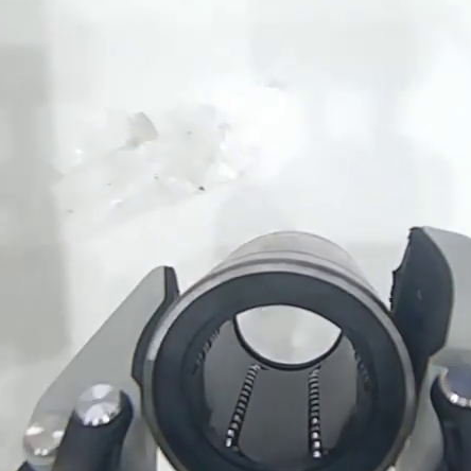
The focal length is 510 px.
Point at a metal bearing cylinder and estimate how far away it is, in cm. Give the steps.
Pixel: (310, 447)
Edges: (171, 462), (386, 309)
Apparent size = √((386 - 171)² + (462 - 309)²) = 264 px
Physical size ≈ 5.0 cm
Depth = focal length × physical size / apparent size = 510 × 5.0 / 264 = 9.7 cm
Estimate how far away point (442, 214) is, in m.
0.197
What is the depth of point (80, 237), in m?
0.207
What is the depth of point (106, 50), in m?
0.197
